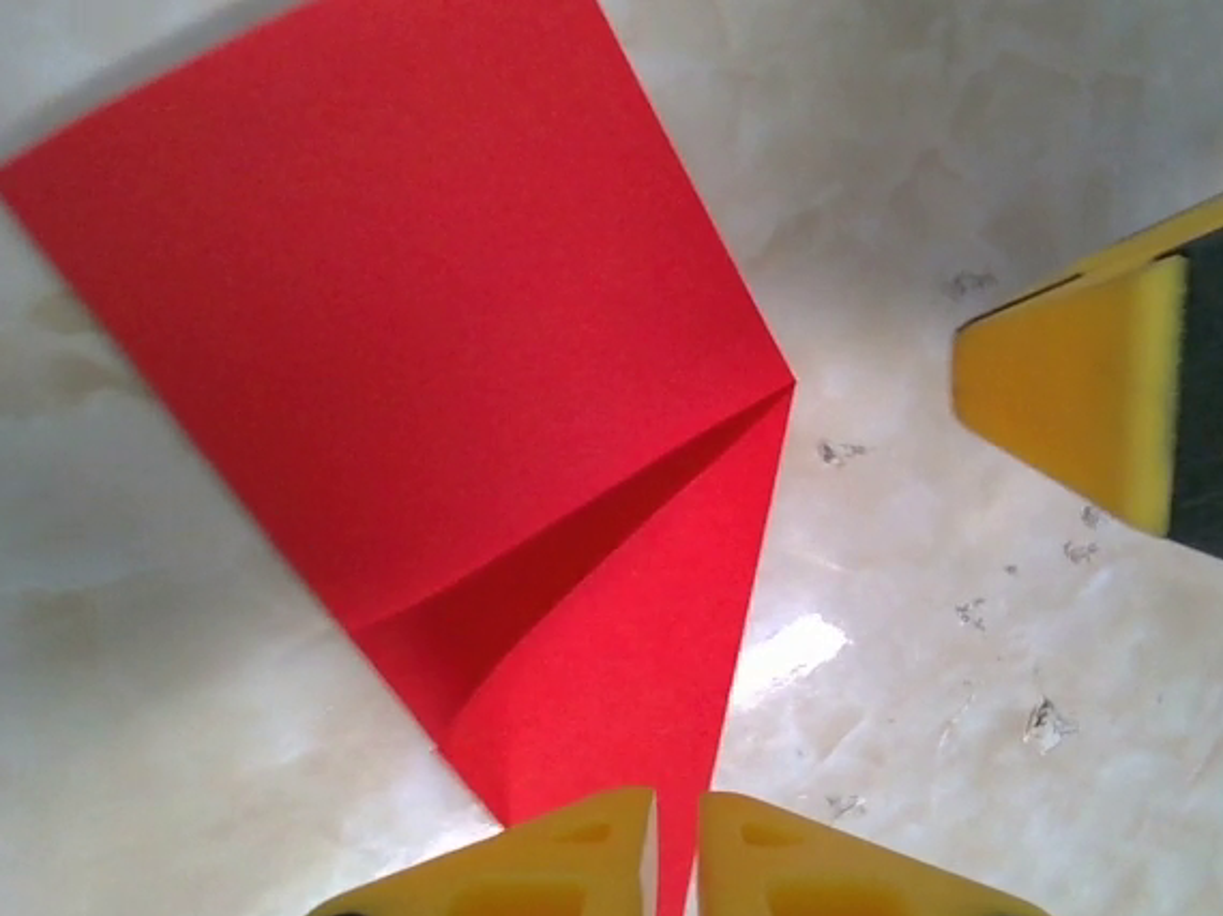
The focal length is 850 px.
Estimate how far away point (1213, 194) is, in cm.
22.9
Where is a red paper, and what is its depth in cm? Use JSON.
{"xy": [402, 247], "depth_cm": 14.7}
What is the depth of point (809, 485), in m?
0.185
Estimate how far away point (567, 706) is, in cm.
16.6
